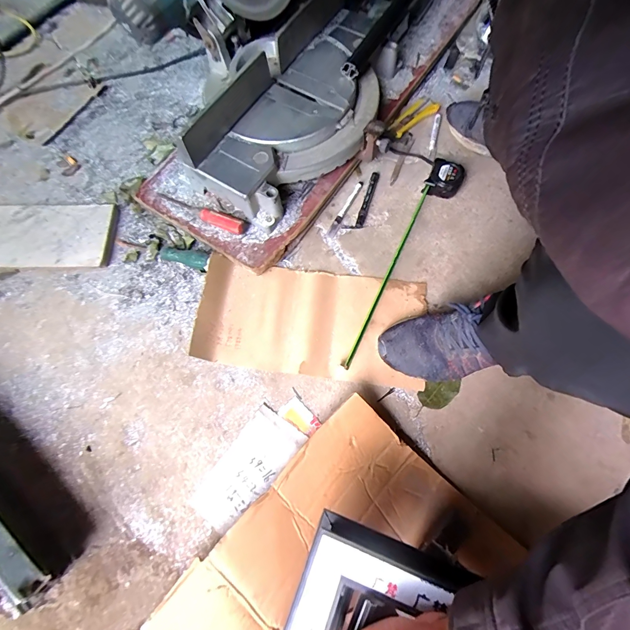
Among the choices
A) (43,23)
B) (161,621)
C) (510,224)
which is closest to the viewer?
(161,621)

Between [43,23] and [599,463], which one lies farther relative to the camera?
[43,23]

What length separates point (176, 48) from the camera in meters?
0.829

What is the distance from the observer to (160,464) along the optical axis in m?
0.516

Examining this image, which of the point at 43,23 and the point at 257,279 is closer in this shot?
the point at 257,279

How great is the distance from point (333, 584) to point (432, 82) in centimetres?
93.9

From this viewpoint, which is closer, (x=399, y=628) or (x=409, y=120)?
(x=399, y=628)

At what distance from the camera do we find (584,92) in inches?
4.89

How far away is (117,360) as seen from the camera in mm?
569

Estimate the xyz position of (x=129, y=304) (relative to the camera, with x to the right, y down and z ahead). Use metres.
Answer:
(-0.330, -0.019, 0.600)

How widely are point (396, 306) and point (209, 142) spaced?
16.70 inches

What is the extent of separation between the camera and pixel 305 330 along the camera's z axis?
59.0cm

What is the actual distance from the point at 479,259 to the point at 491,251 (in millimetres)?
30

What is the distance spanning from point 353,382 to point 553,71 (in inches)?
18.76

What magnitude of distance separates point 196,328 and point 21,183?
49.9 centimetres

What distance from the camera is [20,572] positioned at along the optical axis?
39.6 cm

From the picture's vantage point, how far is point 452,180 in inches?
25.02

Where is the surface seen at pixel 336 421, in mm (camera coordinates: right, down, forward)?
(32, 156, 496)

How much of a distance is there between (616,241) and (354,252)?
54.8 cm

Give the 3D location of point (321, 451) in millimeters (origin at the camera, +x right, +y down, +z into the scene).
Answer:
(9, 197, 490)

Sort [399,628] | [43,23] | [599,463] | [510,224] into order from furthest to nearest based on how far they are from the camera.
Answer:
[43,23], [510,224], [599,463], [399,628]

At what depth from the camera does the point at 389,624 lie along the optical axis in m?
0.292

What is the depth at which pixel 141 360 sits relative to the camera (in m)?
0.570
